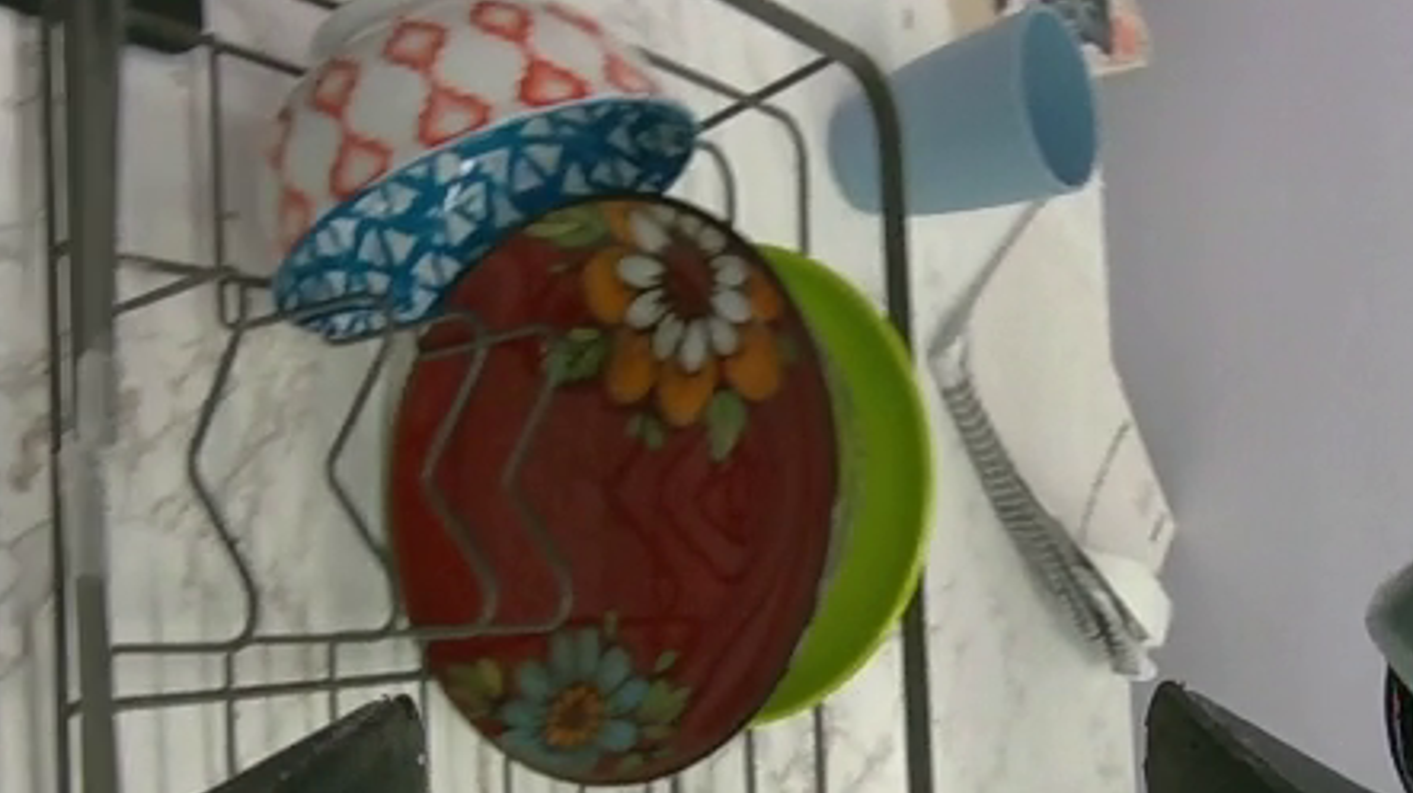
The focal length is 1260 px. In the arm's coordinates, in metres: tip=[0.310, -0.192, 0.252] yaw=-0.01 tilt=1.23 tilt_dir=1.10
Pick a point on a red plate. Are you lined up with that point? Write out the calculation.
Red plate: pixel (618, 420)
Going straight down, the gripper lands at: (16, 730)
Offset right in the image ≈ 0.114 m
Offset up in the image ≈ 0.084 m
Image right, in the arm's axes = (cos(yaw), sin(yaw)) = (cos(-0.01), sin(-0.01)) = (1.000, -0.010)
Image up, in the arm's axes = (-sin(yaw), cos(yaw)) = (0.010, 1.000)
Move = offset right · image right + offset up · image up = 0.114 · (1.000, -0.010) + 0.084 · (0.010, 1.000) = (0.115, 0.083) m
Target = tip + move = (0.310, -0.192) + (0.115, 0.083) = (0.425, -0.109) m
Distance to move = √(0.115² + 0.083²) = 0.142 m
Lined up (within 0.02 m)? 0.142 ≥ 0.02, so no
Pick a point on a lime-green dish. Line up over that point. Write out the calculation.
Lime-green dish: pixel (880, 407)
Going straight down, the gripper lands at: (16, 730)
Offset right in the image ≈ 0.173 m
Offset up in the image ≈ 0.091 m
Image right, in the arm's axes = (cos(yaw), sin(yaw)) = (cos(-0.01), sin(-0.01)) = (1.000, -0.010)
Image up, in the arm's axes = (-sin(yaw), cos(yaw)) = (0.010, 1.000)
Move = offset right · image right + offset up · image up = 0.173 · (1.000, -0.010) + 0.091 · (0.010, 1.000) = (0.174, 0.089) m
Target = tip + move = (0.310, -0.192) + (0.174, 0.089) = (0.484, -0.103) m
Distance to move = √(0.174² + 0.089²) = 0.195 m
Lined up before the move (within 0.02 m)? 0.195 ≥ 0.02, so no
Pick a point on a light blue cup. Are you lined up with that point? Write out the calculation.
Light blue cup: pixel (1002, 103)
Going straight down, the gripper lands at: (16, 730)
Offset right in the image ≈ 0.309 m
Offset up in the image ≈ 0.249 m
Image right, in the arm's axes = (cos(yaw), sin(yaw)) = (cos(-0.01), sin(-0.01)) = (1.000, -0.010)
Image up, in the arm's axes = (-sin(yaw), cos(yaw)) = (0.010, 1.000)
Move = offset right · image right + offset up · image up = 0.309 · (1.000, -0.010) + 0.249 · (0.010, 1.000) = (0.311, 0.246) m
Target = tip + move = (0.310, -0.192) + (0.311, 0.246) = (0.621, 0.054) m
Distance to move = √(0.311² + 0.246²) = 0.397 m
Lined up (within 0.02 m)? 0.397 ≥ 0.02, so no
